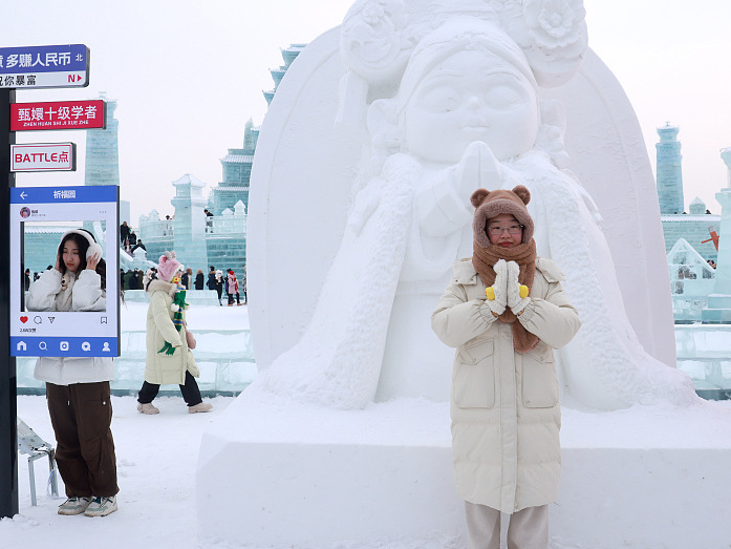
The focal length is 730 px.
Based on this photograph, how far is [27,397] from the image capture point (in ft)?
23.1

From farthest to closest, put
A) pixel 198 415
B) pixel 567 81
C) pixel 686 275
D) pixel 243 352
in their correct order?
1. pixel 686 275
2. pixel 243 352
3. pixel 198 415
4. pixel 567 81

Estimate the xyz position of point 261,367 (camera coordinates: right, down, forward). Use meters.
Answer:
(-0.59, 0.53, 4.10)

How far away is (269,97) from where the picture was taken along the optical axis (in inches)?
798

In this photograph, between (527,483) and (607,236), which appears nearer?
(527,483)

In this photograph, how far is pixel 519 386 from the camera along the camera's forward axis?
231 cm

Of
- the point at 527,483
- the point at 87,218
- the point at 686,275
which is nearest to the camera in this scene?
the point at 527,483

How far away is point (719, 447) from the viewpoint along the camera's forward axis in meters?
2.73

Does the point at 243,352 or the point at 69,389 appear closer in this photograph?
the point at 69,389

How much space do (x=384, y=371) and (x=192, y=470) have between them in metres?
1.55

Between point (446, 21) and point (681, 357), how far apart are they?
15.6 feet

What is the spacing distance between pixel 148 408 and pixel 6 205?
3.31 metres

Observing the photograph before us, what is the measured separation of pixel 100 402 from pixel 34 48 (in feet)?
5.36

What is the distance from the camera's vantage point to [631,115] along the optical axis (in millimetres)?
4180

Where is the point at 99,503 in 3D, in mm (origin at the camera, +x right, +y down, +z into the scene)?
(-1263, 1084, 3406)

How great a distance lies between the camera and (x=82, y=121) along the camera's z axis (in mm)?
3229

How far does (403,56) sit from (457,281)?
1729 millimetres

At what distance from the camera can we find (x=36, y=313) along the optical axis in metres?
3.31

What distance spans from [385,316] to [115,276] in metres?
1.24

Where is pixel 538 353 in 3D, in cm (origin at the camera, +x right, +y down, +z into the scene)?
(56, 25, 235)

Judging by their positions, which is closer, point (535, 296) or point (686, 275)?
point (535, 296)

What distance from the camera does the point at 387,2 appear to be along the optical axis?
371 centimetres

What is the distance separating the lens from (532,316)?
2.25 metres
